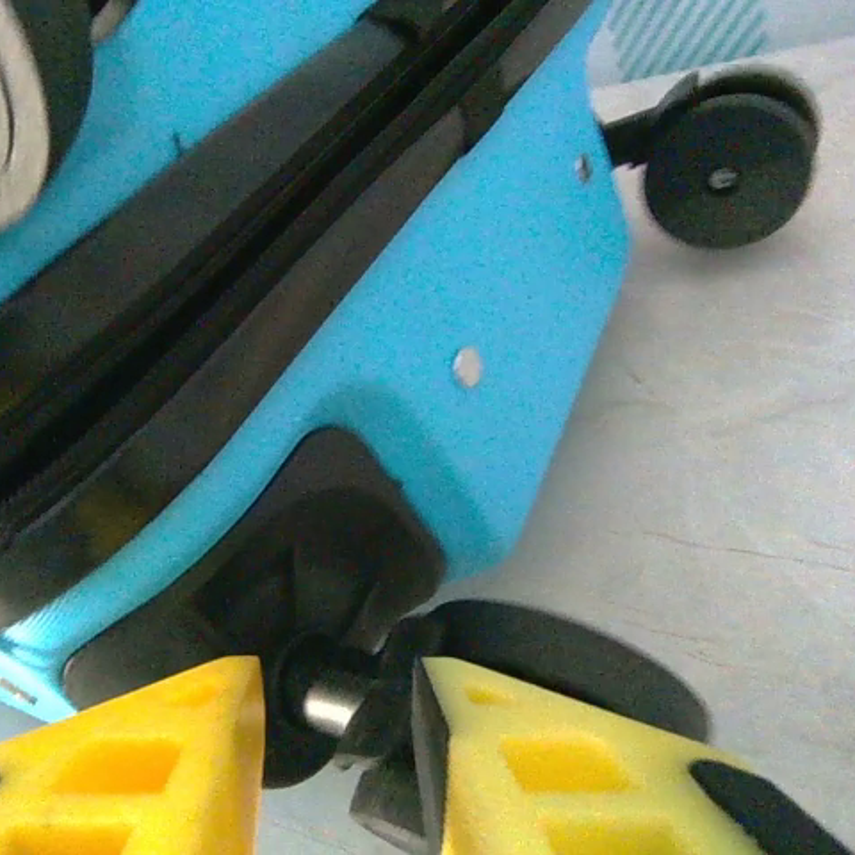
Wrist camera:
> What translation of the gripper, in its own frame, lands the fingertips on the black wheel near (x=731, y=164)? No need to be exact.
right 14 cm, up 5 cm, forward 20 cm
